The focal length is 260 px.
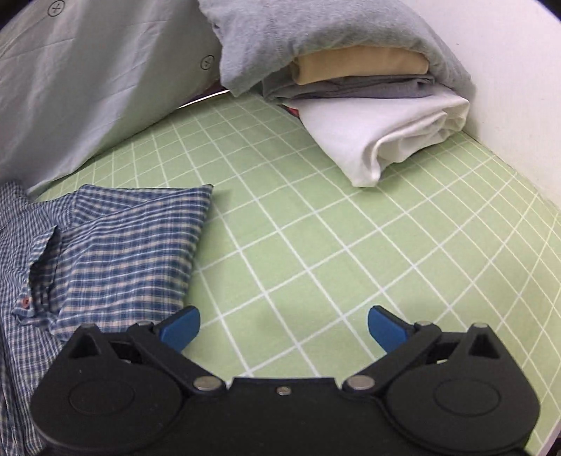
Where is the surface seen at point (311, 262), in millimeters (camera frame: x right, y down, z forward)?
(20, 16, 212)

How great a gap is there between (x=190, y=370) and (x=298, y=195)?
0.22 m

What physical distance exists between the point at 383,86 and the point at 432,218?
0.515 ft

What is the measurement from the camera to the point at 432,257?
0.677 ft

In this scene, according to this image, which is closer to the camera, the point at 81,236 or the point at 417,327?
the point at 417,327

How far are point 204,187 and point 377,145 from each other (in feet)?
0.57

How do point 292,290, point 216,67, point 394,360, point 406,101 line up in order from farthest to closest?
point 216,67 → point 406,101 → point 292,290 → point 394,360

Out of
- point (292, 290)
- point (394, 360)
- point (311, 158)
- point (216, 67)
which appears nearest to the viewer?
point (394, 360)

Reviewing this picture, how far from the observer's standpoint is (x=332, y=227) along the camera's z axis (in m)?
0.23

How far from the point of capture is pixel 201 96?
16.52 inches

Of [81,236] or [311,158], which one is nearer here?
[81,236]

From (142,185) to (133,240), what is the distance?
11.9cm

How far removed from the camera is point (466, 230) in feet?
0.73

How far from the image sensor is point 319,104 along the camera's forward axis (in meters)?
0.25

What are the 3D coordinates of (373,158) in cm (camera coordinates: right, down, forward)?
(8.1, -7.9, 22.6)

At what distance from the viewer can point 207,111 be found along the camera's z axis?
1.310ft

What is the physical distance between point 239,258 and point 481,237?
0.790ft

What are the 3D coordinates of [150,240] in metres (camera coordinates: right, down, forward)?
(-0.120, -0.002, 0.209)

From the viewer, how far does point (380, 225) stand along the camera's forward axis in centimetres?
23.1

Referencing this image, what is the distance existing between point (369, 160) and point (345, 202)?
0.156 ft

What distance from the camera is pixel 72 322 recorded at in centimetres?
16.2

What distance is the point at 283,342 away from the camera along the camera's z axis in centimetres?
17.4

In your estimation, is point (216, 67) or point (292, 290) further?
point (216, 67)
